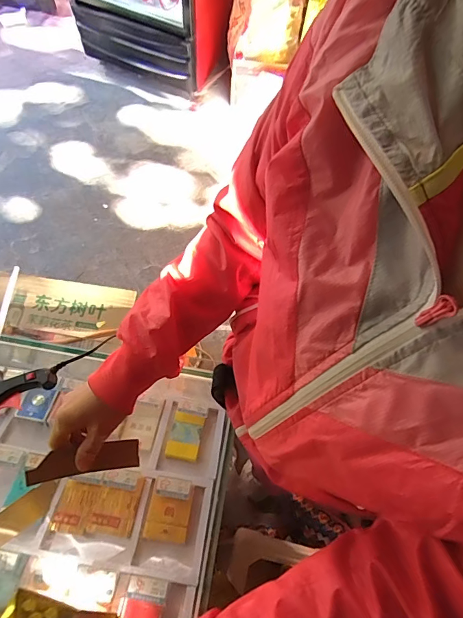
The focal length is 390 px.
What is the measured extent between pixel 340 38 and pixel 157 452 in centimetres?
61.7

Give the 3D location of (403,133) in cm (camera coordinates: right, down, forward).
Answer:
(7.7, -7.9, 18.1)

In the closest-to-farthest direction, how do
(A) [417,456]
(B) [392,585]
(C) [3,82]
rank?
(A) [417,456]
(B) [392,585]
(C) [3,82]

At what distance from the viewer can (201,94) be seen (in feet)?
5.769

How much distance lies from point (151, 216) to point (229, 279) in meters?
1.209

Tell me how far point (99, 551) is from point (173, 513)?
0.116m

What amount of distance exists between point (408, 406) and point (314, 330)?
2.76 inches

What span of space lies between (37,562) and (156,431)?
0.810 feet

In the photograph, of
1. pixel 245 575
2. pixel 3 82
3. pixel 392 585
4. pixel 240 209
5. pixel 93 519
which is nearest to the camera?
pixel 392 585

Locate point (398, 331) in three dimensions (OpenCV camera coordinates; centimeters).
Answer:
(9.3, 1.3, 21.9)

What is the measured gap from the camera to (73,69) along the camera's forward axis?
1708 mm

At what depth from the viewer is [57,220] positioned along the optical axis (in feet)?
4.939

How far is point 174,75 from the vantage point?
162.6 centimetres

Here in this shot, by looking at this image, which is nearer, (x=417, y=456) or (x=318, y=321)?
(x=417, y=456)

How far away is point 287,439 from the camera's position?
29.6cm

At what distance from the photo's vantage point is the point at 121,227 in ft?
4.966

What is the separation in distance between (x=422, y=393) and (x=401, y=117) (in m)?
0.137

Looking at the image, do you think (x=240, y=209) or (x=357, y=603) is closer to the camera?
(x=357, y=603)

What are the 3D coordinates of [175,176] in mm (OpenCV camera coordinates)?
(-224, -529, 1599)

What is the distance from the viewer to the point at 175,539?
1.895ft

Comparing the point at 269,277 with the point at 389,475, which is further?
the point at 269,277

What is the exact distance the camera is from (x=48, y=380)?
1.625 ft

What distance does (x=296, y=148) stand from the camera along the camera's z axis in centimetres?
24.2
